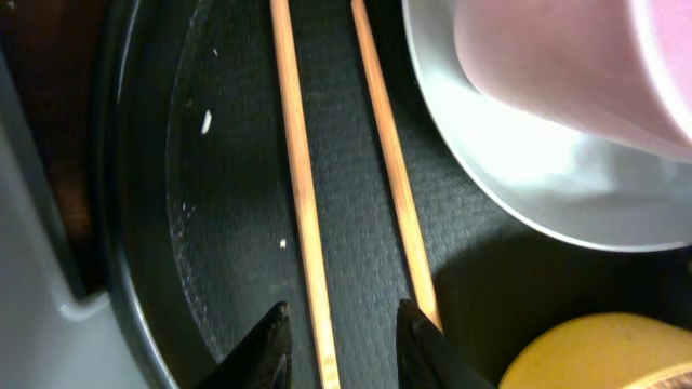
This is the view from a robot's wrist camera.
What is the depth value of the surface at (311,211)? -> 136 millimetres
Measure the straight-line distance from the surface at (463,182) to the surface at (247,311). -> 102 millimetres
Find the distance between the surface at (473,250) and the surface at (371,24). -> 97 millimetres
